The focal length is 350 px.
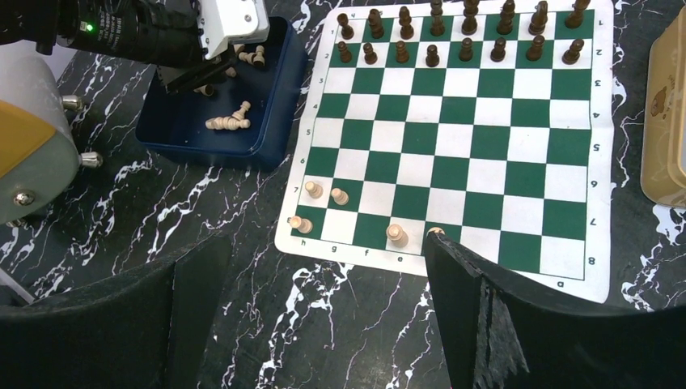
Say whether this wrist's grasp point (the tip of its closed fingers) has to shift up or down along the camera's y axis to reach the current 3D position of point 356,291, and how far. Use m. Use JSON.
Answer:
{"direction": "down", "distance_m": 0.081}

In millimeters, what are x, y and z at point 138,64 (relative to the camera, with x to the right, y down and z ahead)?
(-328, -214, 556)

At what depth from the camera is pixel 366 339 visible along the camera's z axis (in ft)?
1.166

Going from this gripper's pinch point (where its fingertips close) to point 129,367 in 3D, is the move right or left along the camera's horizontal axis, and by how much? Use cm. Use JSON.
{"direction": "left", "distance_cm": 4.1}

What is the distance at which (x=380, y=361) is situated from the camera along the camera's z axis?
346 mm

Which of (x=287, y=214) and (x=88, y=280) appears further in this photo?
(x=88, y=280)

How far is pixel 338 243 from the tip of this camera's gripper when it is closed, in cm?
24.2

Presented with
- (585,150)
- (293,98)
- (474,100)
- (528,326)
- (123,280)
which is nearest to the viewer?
(528,326)

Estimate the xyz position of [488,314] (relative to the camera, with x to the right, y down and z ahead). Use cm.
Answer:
(3.6, 2.9, 8.6)

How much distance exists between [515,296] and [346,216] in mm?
318

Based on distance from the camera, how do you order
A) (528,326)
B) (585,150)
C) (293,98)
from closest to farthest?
(528,326) → (585,150) → (293,98)

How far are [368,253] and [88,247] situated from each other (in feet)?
1.308

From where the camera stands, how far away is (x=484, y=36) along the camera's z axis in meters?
0.407

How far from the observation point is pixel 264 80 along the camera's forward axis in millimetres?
475

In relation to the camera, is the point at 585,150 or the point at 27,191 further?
the point at 27,191

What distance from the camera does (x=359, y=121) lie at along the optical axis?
0.421m

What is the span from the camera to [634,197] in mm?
324

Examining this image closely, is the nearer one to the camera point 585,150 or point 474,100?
point 585,150

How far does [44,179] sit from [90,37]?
279 mm

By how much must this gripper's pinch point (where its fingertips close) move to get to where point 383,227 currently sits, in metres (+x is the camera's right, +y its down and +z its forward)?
(0.050, 0.014, 0.231)

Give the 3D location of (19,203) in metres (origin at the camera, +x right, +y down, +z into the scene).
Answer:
(-0.428, 0.008, 0.458)

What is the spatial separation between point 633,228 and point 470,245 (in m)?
0.144

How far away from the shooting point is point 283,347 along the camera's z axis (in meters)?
0.376

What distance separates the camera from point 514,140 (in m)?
0.366

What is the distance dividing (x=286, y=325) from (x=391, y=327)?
0.376ft

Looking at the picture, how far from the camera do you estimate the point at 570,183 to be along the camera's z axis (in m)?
0.341

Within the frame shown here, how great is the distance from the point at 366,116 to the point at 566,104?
0.214 metres
